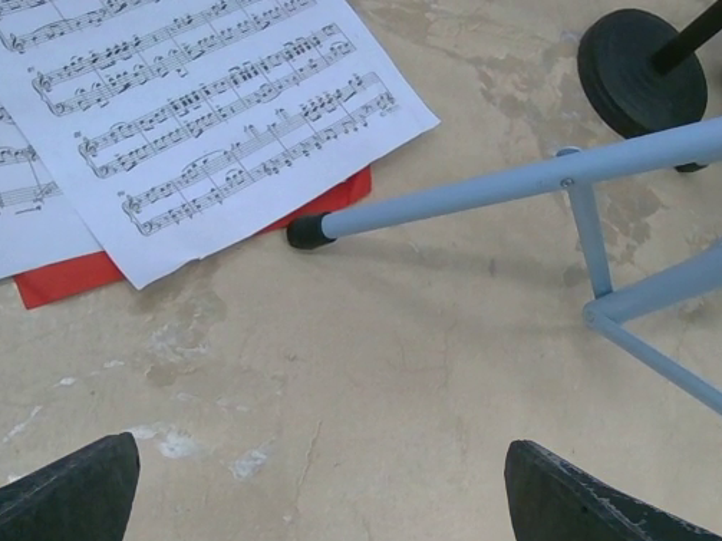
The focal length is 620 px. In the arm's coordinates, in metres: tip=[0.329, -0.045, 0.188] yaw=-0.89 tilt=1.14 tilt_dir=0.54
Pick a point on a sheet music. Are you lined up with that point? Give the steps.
Sheet music: pixel (201, 108)
Where the gripper would land if lowered vertically: (229, 487)
Gap right in the image ≈ -0.030 m
Gap up in the image ≈ 0.206 m
Image right, in the arm's axes = (cos(yaw), sin(yaw)) = (cos(-0.89), sin(-0.89)) = (0.629, -0.777)
Image up, in the arm's axes = (-sin(yaw), cos(yaw)) = (0.777, 0.629)
Move = gap right × image right + gap up × image up = -0.030 × (0.629, -0.777) + 0.206 × (0.777, 0.629) = (0.141, 0.153) m
New position = tip + move = (0.329, -0.045) + (0.141, 0.153) = (0.470, 0.108) m
Distance to move = √(0.141² + 0.153²) = 0.208 m
Lined up (within 0.02 m)? 0.208 ≥ 0.02, so no
